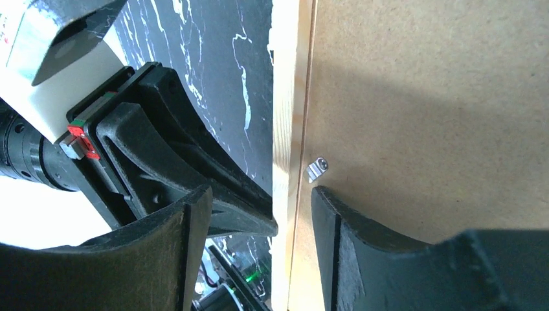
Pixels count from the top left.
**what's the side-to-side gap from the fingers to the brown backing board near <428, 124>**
right by 6 centimeters

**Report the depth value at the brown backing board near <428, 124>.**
around 9 centimeters

